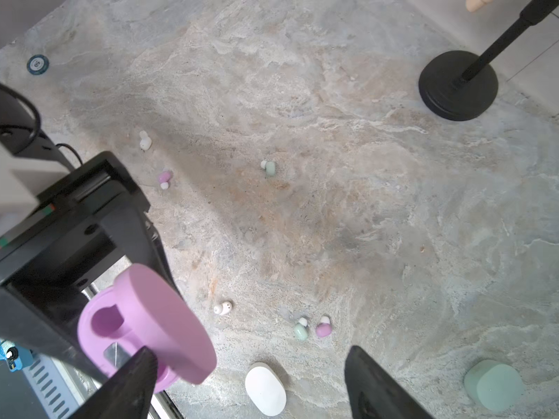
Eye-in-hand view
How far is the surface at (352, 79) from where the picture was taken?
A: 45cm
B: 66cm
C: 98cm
A: 45cm
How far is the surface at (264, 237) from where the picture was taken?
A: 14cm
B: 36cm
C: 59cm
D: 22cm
B: 36cm
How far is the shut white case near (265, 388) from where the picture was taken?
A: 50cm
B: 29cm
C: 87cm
B: 29cm
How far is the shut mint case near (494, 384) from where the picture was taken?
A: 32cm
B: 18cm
A: 32cm
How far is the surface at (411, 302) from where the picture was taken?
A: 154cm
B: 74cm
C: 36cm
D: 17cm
C: 36cm
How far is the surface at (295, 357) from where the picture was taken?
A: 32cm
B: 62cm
A: 32cm
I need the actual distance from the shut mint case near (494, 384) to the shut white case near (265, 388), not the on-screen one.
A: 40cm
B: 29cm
B: 29cm
